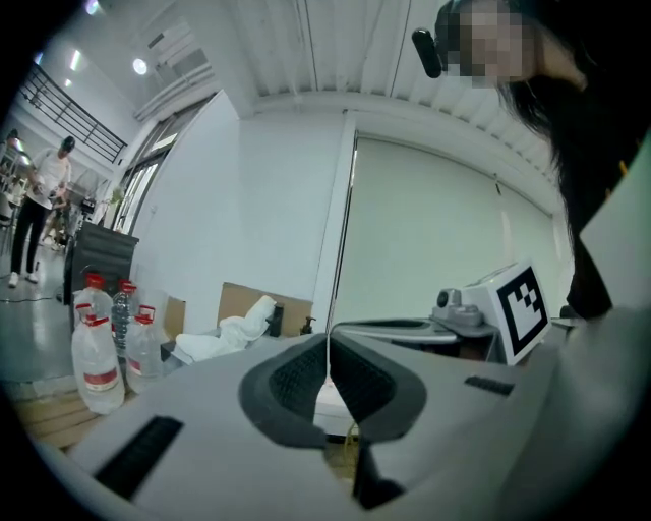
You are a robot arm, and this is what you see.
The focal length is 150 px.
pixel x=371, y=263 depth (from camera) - 1.031 m.
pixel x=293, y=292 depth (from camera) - 0.861 m.
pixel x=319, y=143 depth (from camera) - 1.065 m.
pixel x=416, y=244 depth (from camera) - 1.050 m.
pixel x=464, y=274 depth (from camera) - 0.999 m.
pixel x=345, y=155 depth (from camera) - 0.990 m.
